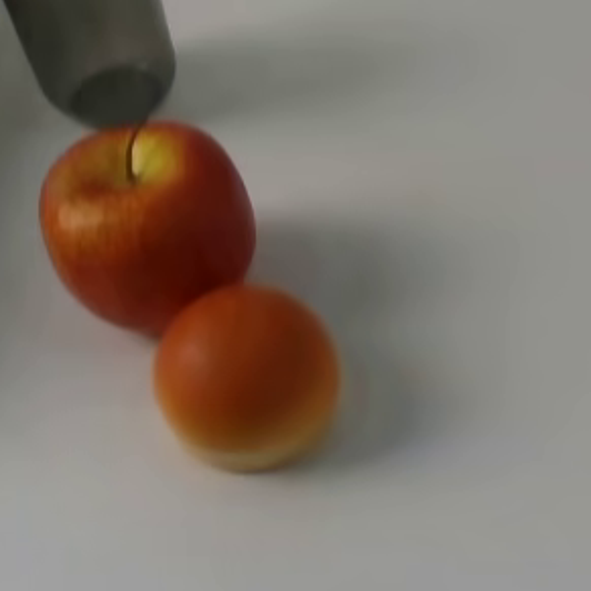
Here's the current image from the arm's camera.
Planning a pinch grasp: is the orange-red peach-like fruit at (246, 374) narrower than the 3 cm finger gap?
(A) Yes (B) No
(B) No
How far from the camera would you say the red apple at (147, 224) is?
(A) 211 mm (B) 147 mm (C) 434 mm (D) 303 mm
(C) 434 mm
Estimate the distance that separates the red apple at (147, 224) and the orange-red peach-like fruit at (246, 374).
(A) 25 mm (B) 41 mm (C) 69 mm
(C) 69 mm
